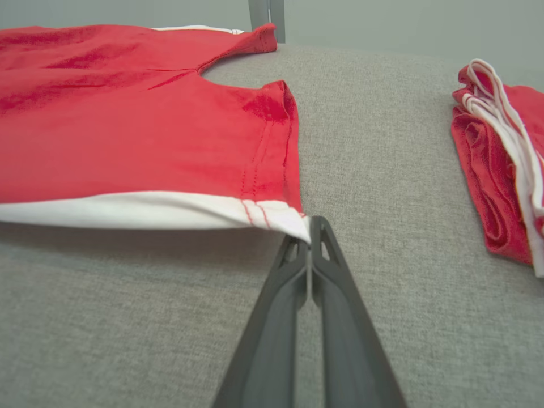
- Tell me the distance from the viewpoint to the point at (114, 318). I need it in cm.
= 12.3
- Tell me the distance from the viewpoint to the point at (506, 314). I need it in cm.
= 11.0
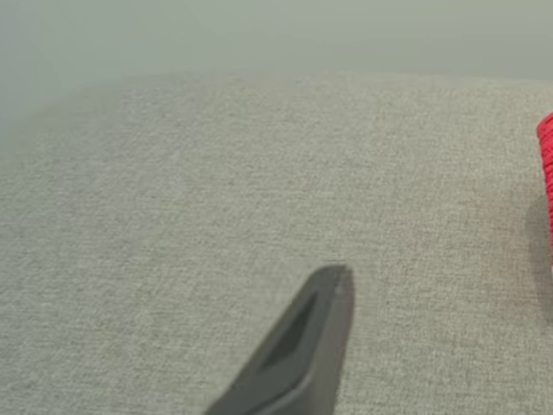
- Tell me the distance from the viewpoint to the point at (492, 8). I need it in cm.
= 64.0
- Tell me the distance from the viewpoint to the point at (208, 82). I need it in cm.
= 43.7
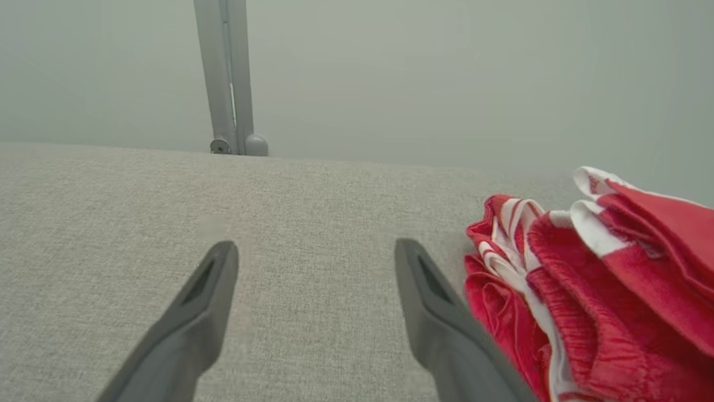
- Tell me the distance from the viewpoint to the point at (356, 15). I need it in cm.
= 55.2
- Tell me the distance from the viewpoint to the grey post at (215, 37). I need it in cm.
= 55.6
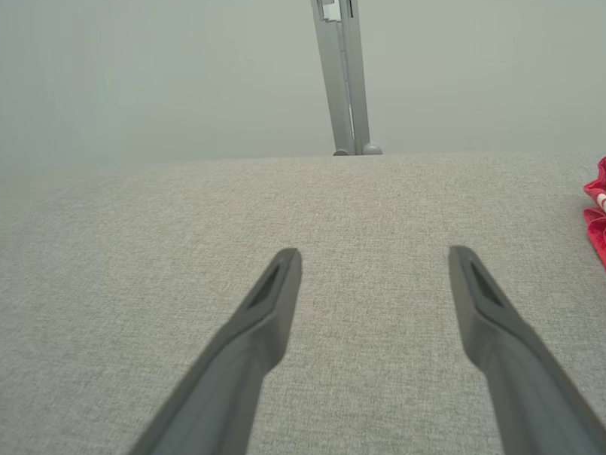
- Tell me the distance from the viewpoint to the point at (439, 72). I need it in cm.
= 58.2
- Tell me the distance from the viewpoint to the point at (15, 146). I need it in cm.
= 91.6
